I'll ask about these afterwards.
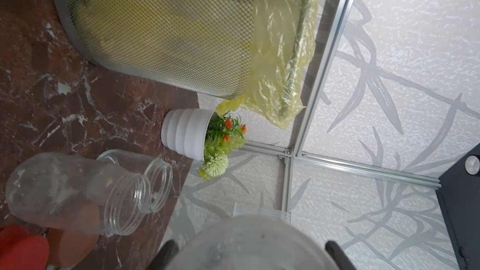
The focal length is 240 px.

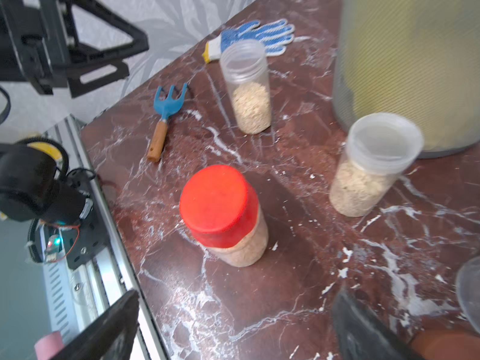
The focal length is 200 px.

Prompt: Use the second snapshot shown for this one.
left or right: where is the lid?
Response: right

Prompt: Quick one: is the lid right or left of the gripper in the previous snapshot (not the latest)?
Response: left

